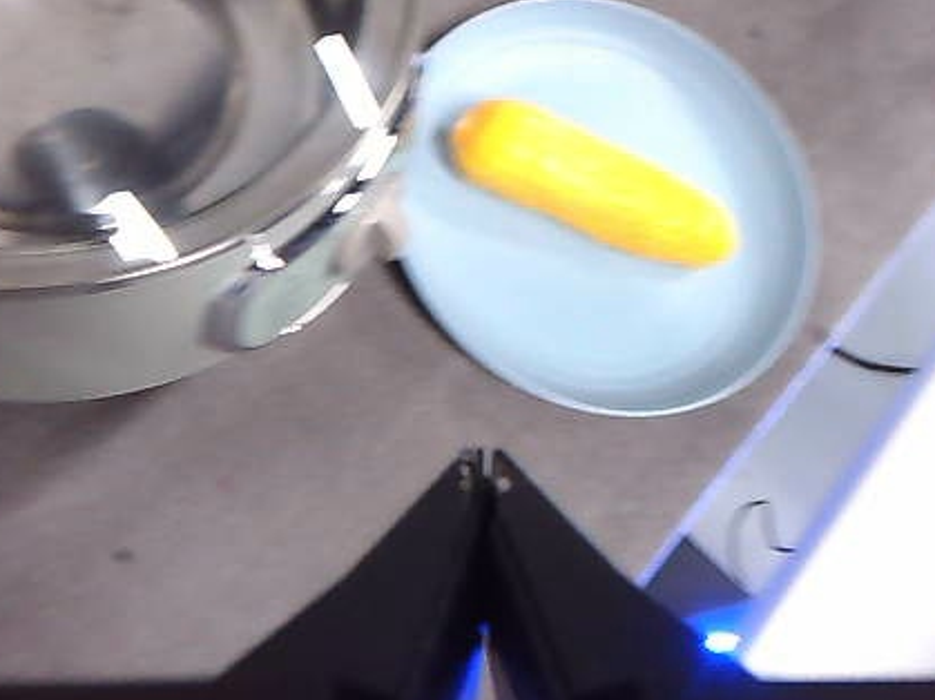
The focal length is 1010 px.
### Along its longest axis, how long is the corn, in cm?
Somewhere around 13.3 cm.

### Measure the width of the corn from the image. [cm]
My estimate is 3.9 cm.

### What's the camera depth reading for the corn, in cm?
The camera is 42.1 cm from the corn.

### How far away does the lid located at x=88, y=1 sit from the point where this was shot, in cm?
38.6 cm or so.

